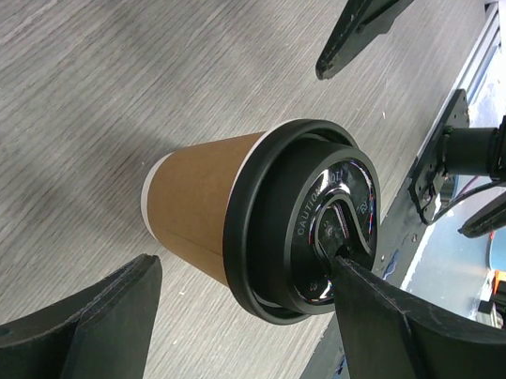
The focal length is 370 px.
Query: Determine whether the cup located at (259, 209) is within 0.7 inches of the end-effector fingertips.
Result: No.
